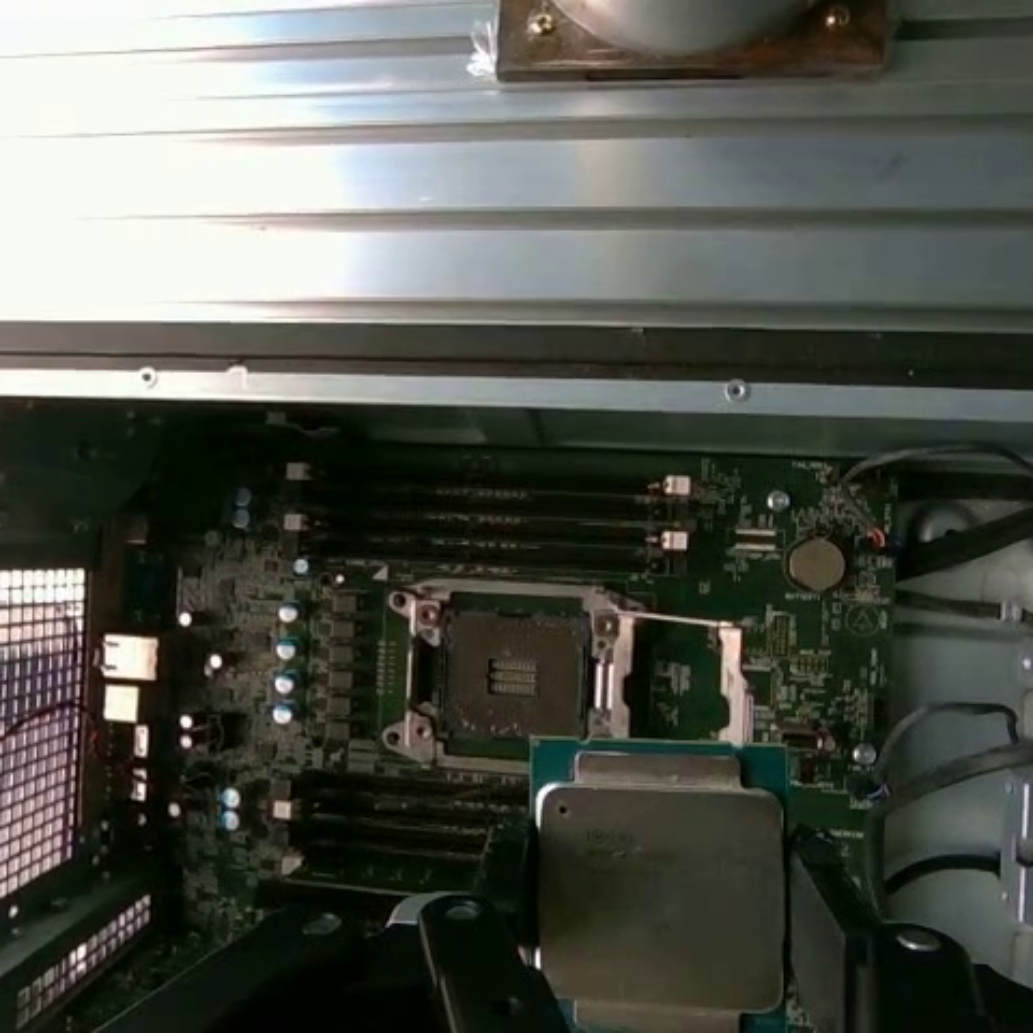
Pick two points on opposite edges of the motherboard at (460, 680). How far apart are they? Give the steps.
True size ≈ 28.7 cm
Edge pixels: (173, 704), (890, 646)
Size in the image = √((890 - 173)² + (704 - 646)²) = 719 px
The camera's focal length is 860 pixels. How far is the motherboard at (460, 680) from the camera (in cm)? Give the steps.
Depth = focal length × true size / size in the image = 860 × 28.7 / 719 = 34.3 cm
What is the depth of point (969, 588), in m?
0.33
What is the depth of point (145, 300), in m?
0.38
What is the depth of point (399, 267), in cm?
36.3
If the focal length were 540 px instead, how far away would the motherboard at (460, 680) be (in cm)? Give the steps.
Depth = focal length × true size / size in the image = 540 × 28.7 / 719 = 21.6 cm
